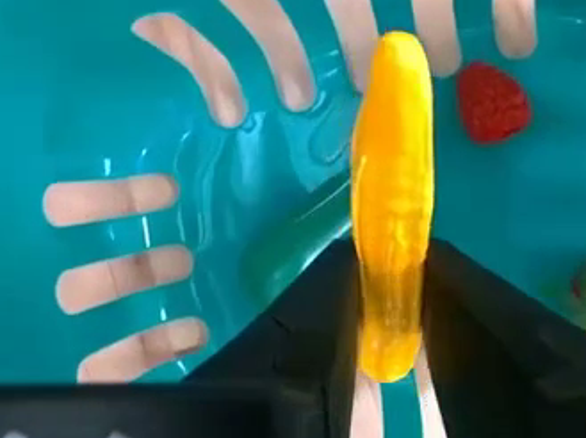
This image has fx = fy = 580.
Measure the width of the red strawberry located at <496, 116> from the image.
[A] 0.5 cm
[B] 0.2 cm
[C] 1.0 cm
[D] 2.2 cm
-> D
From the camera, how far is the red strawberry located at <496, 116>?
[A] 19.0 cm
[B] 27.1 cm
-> A
